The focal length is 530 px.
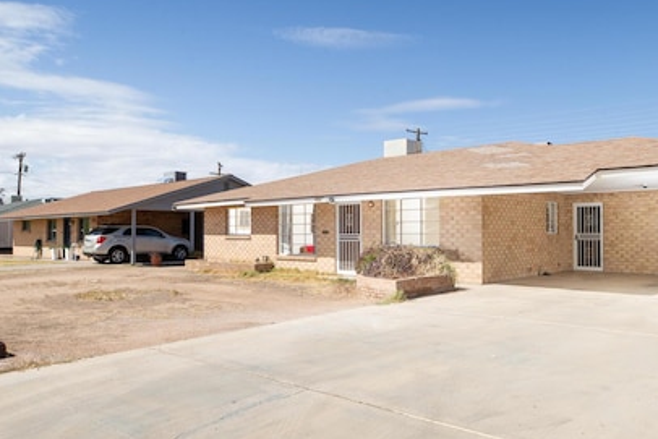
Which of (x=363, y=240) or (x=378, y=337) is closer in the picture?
(x=378, y=337)

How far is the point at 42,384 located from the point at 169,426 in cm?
216

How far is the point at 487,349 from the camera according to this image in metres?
6.66

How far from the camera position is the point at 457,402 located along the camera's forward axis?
471cm

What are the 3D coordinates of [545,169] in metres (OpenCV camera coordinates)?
(5.26, -1.22, 12.57)

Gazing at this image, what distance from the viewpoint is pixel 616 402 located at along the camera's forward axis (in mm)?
4537

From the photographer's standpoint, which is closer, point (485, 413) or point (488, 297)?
point (485, 413)

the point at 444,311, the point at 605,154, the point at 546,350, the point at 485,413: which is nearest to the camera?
the point at 485,413

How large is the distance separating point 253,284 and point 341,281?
2.58 meters

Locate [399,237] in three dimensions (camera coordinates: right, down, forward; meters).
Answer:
(2.12, 0.54, 15.76)

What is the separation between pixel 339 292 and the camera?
43.9 ft

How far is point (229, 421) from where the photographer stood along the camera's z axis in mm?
4464

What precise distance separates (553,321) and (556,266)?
8.61m

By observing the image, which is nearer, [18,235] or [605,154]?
[605,154]

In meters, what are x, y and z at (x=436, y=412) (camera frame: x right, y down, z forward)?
(0.92, 1.64, 4.48)

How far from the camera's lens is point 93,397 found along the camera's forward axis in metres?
5.28

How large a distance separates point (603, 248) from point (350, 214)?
811 centimetres

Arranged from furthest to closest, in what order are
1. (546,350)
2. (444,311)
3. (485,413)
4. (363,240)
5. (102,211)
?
(102,211) > (363,240) > (444,311) > (546,350) > (485,413)

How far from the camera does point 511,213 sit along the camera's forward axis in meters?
14.5

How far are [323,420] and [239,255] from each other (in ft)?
55.5

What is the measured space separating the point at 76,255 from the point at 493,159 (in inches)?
893

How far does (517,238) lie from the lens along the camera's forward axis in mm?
14679

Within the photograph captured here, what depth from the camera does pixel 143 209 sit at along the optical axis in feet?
87.2
